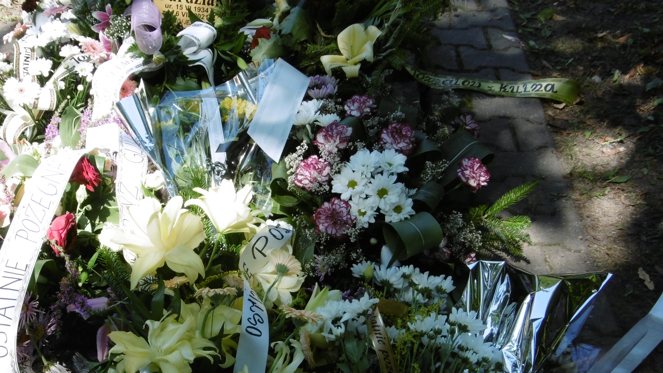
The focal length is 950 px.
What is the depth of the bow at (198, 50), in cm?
212.0
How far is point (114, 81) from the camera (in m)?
1.955
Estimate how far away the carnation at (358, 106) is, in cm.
203.0
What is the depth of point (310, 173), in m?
1.717
